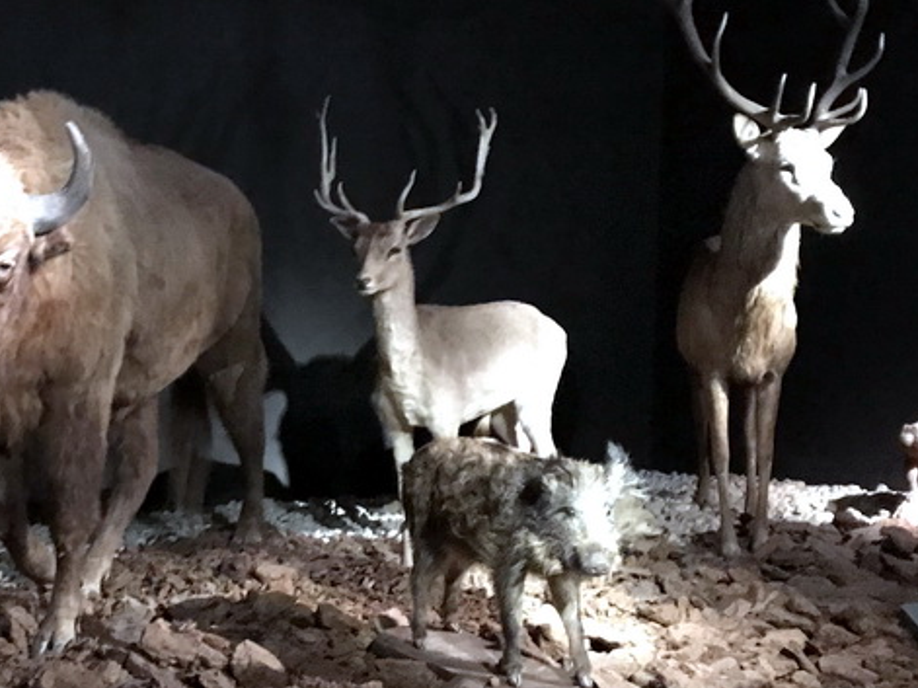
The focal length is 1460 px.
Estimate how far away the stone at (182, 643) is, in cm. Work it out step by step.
Opposite edges: (141, 633), (224, 666)
Real size: about 24.7 cm
Size in pixels = sqrt((224 - 141)^2 + (666 - 633)^2) = 89 px
Depth = focal length * real size / size in pixels = 1460 * 24.7 / 89 = 405.2 cm
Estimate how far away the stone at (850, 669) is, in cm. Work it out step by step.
Opposite edges: (816, 661), (877, 678)
Real size: about 17.5 cm
Size in pixels = sqrt((877 - 816)^2 + (678 - 661)^2) = 63 px
Depth = focal length * real size / size in pixels = 1460 * 17.5 / 63 = 405.6 cm
